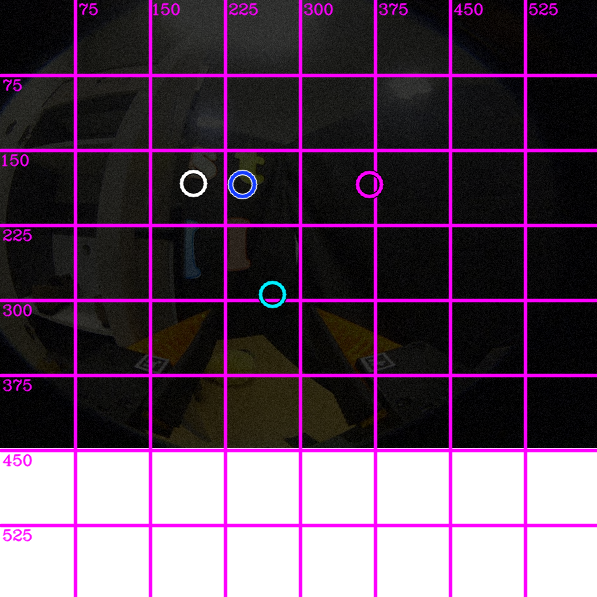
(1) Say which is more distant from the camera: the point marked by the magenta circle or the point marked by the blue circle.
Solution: The point marked by the blue circle.
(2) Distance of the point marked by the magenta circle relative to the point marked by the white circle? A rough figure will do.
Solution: 860 millimeters.
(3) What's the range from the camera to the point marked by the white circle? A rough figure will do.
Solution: 902 millimeters.
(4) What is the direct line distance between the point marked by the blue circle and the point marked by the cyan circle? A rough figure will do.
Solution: 751 millimeters.
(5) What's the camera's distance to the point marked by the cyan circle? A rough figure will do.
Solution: 1076 millimeters.
